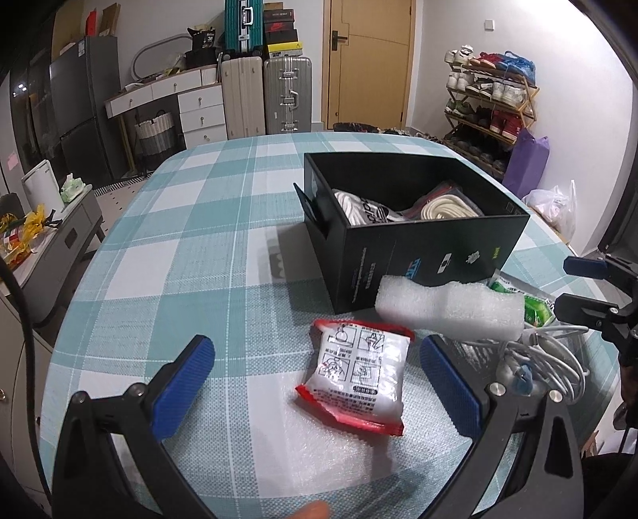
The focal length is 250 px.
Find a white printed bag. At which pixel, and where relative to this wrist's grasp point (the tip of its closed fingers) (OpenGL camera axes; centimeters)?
(365, 210), offset (3.7, 7.7, -5.3)

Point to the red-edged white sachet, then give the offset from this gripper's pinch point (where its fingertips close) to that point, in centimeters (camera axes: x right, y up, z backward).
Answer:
(361, 385), offset (2.2, -2.5, 2.1)

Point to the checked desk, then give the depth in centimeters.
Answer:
(188, 256), 21.0 centimeters

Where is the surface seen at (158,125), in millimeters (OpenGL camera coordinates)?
(-1202, 1054, -1332)

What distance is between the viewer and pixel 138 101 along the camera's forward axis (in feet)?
3.73

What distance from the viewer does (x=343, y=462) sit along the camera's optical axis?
99 mm

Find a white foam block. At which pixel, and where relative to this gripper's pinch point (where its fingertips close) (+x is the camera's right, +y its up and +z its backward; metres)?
[449, 310], offset (0.070, 0.011, 0.015)

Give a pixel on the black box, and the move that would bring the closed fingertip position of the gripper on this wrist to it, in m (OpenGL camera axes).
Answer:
(419, 256), offset (0.065, 0.041, -0.015)

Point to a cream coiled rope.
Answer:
(447, 208)

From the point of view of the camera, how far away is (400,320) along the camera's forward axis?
0.14 meters

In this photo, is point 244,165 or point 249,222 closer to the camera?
point 249,222

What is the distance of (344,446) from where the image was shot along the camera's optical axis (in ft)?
0.35

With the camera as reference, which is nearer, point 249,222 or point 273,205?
point 249,222

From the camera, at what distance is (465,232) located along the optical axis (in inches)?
5.58

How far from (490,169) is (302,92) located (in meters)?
1.40

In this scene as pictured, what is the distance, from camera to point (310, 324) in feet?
0.54

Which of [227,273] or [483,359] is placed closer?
[483,359]

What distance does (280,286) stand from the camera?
187 millimetres

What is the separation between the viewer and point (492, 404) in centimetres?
5.6

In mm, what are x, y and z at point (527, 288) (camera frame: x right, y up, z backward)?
(182, -20, -154)

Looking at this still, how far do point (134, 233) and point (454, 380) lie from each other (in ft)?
1.09

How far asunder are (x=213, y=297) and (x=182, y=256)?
67 millimetres

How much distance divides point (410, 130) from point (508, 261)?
2.55m
